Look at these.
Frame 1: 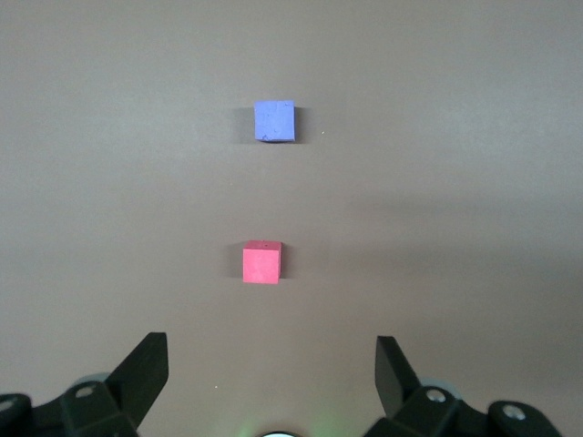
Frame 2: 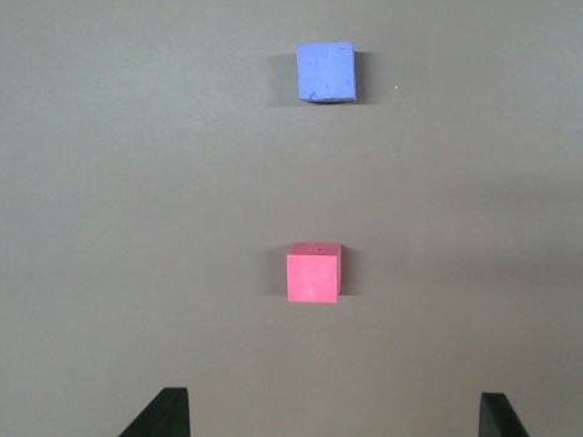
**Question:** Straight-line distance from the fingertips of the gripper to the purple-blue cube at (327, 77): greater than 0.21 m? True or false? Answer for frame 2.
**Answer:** true

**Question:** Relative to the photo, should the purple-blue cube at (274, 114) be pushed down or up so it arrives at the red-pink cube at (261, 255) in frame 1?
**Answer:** down

